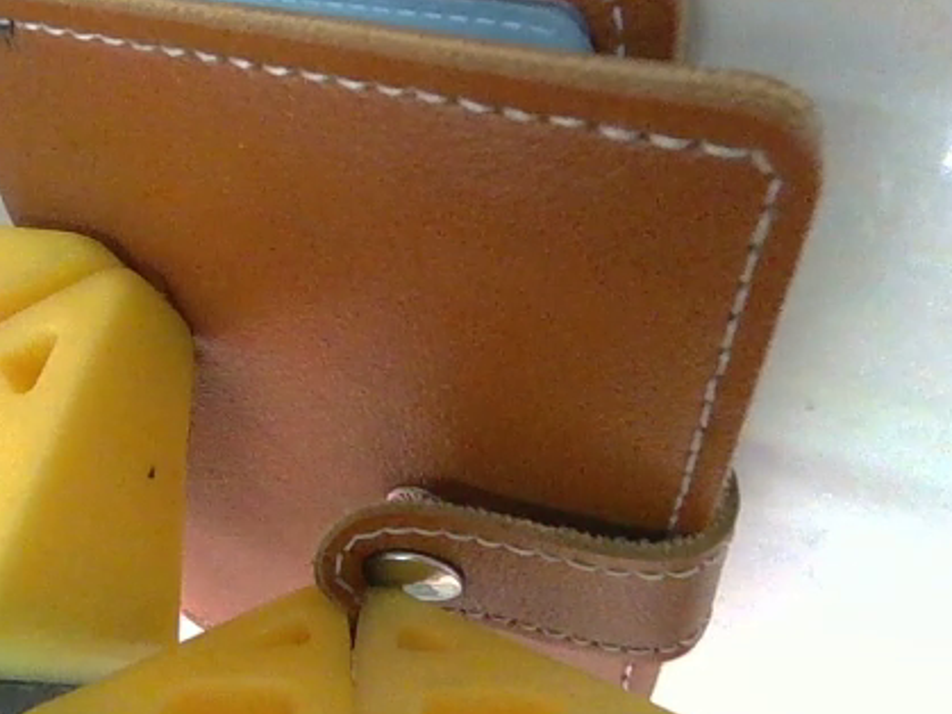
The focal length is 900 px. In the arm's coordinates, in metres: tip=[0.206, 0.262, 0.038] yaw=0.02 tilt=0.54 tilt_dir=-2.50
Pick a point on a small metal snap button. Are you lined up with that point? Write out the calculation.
Small metal snap button: at (410, 567)
Where the gripper would land: (452, 447)
Offset right in the image ≈ 0.004 m
Offset up in the image ≈ 0.012 m, after correcting for the viewing angle (in raw pixels, the point is below the landing spot)
Image right, in the arm's axes = (cos(yaw), sin(yaw)) = (cos(0.02), sin(0.02)) = (1.000, 0.020)
Image up, in the arm's axes = (-sin(yaw), cos(yaw)) = (-0.020, 1.000)
Move = offset right · image right + offset up · image up = 0.004 · (1.000, 0.020) + 0.012 · (-0.020, 1.000) = (0.004, 0.012) m
New position = tip + move = (0.206, 0.262) + (0.004, 0.012) = (0.210, 0.274) m
Distance to move = √(0.004² + 0.012²) = 0.013 m
Lined up (within 0.02 m)? 0.013 < 0.02, so yes
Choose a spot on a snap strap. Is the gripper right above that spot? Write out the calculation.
Snap strap: at (553, 562)
Where the gripper would land: (452, 447)
Offset right in the image ≈ 0.017 m
Offset up in the image ≈ 0.018 m, after correcting for the viewing angle (in raw pixels, the point is below the landing spot)
Image right, in the arm's axes = (cos(yaw), sin(yaw)) = (cos(0.02), sin(0.02)) = (1.000, 0.020)
Image up, in the arm's axes = (-sin(yaw), cos(yaw)) = (-0.020, 1.000)
Move = offset right · image right + offset up · image up = 0.017 · (1.000, 0.020) + 0.018 · (-0.020, 1.000) = (0.017, 0.018) m
New position = tip + move = (0.206, 0.262) + (0.017, 0.018) = (0.223, 0.280) m
Distance to move = √(0.017² + 0.018²) = 0.025 m
Lined up (within 0.02 m)? 0.025 ≥ 0.02, so no
